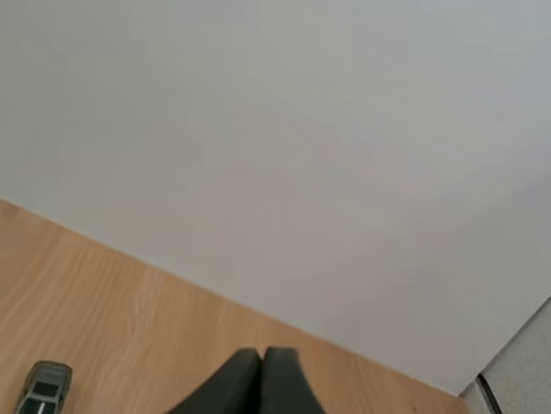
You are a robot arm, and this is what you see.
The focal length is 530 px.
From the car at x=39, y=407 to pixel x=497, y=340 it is 476 millimetres.
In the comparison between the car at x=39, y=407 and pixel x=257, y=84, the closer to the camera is the car at x=39, y=407.
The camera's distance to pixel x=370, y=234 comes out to 517 millimetres.
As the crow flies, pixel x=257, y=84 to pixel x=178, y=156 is 97 millimetres.
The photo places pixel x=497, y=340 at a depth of 581 millimetres.
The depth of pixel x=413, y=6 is 425 millimetres.
